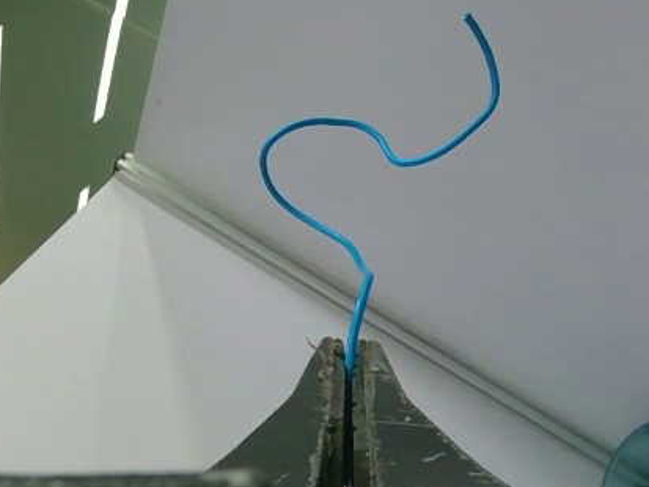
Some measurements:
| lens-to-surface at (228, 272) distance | 1.00 meters |
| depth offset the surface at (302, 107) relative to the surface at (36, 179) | -1.98 meters |
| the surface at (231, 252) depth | 1.02 meters |
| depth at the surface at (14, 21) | 2.57 meters |
